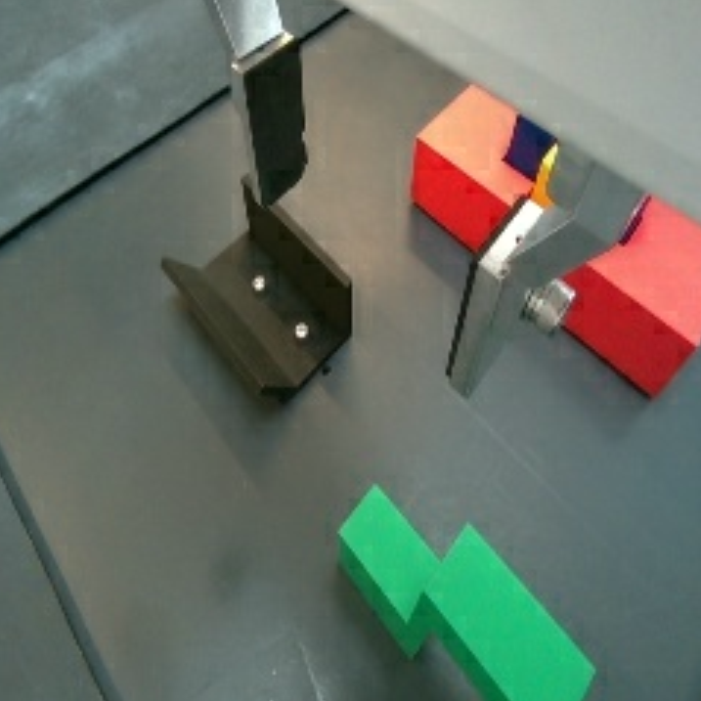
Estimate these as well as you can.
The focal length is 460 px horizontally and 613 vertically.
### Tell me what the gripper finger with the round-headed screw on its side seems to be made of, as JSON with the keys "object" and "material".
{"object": "gripper finger", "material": "metal"}

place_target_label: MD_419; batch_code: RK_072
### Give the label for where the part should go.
MD_419

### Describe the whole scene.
A gripper with two metal fingers hangs over a dark grey surface. Below it are a black angled bracket with two screws, a green stepped block, and a red block partly hidden behind one of the fingers. Small patches of dark blue and yellow show near the red block.

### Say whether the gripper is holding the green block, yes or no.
No, the green block is lying on the surface away from the fingers.

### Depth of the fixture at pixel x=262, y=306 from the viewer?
approx. 0.361 m

